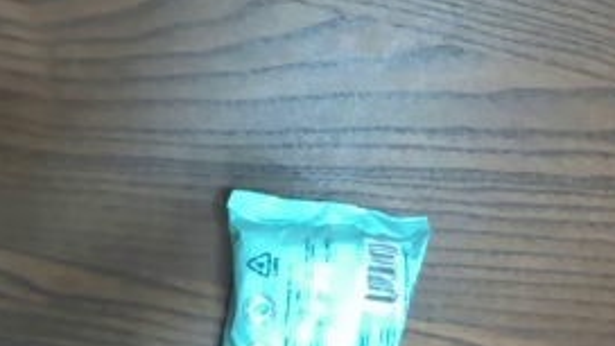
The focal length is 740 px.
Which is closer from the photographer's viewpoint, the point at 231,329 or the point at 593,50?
the point at 231,329

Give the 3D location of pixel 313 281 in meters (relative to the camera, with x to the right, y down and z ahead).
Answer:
(0.002, 0.042, 0.287)

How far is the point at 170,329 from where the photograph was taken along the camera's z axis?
302 millimetres

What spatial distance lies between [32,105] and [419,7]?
0.533 feet

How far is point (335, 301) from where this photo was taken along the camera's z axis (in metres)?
0.287

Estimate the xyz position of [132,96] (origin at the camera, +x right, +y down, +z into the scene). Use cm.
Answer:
(-7.0, -3.1, 29.3)

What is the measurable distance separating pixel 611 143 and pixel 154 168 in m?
0.202

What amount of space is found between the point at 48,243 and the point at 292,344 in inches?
4.09

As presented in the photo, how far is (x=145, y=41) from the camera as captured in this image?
0.293 metres

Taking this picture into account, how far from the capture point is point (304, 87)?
0.304 metres

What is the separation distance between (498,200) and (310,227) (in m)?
0.087

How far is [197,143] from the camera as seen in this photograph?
29.9 centimetres

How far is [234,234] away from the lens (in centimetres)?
29.4

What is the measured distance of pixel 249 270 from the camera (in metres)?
0.286

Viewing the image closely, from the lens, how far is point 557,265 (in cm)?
32.9

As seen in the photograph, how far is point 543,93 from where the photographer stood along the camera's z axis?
322mm

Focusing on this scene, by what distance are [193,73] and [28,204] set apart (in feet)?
0.270

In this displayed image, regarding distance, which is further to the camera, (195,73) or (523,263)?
(523,263)

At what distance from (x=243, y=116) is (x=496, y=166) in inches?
4.44

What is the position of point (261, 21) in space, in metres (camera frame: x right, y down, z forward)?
(-0.019, -0.062, 0.300)
